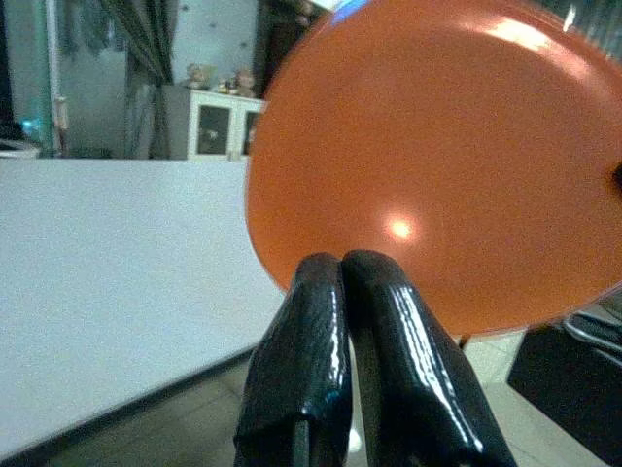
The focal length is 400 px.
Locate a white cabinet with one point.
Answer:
(209, 125)

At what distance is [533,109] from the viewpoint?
20.5 cm

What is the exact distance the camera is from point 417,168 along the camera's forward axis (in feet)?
0.672

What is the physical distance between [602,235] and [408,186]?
0.100m

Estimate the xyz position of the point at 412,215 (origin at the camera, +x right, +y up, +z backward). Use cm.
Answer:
(5.0, 0.9, -20.2)

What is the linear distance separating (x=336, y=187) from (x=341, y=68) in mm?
59

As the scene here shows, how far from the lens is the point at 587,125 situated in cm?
20.1

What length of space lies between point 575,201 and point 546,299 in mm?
52

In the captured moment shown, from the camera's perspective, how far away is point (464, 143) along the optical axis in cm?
20.6

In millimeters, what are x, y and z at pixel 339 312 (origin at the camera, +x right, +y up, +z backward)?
(4, -14, -71)

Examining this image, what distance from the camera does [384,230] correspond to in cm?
19.9

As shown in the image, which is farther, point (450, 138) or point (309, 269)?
point (450, 138)

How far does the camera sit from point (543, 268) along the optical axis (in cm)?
20.1

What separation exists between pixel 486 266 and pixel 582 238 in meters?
0.050

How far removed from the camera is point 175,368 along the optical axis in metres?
0.291

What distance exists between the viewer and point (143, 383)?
27.2 centimetres

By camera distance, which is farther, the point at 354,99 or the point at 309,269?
the point at 354,99

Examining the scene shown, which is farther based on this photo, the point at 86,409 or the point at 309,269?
the point at 86,409
